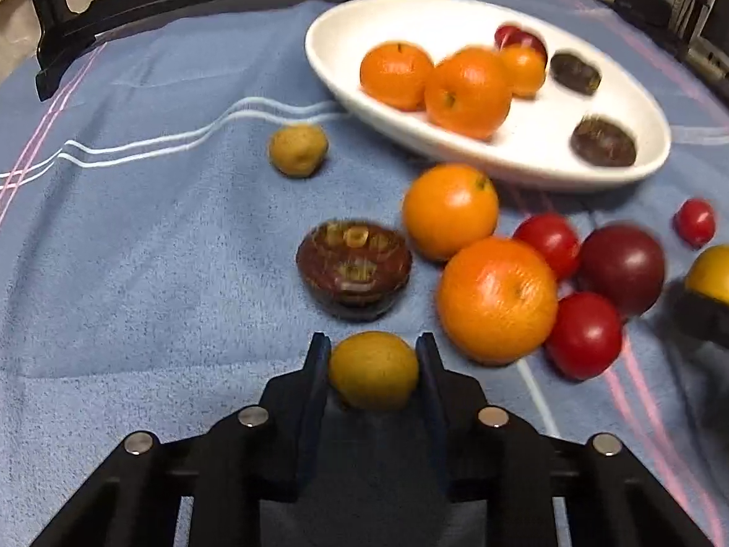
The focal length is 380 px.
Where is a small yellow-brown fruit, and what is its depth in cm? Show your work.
Pixel: (374, 371)
Endpoints: (374, 331), (374, 411)
Apparent span = 411 - 331 = 80 px
Physical span ≈ 2.4 cm
Distance = focal length × physical span / apparent span = 380 × 2.4 / 80 = 11.4 cm
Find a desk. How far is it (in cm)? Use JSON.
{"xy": [130, 278], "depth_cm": 13.9}
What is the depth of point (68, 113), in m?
0.217
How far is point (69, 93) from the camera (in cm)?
23.7
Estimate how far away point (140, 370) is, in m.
0.116
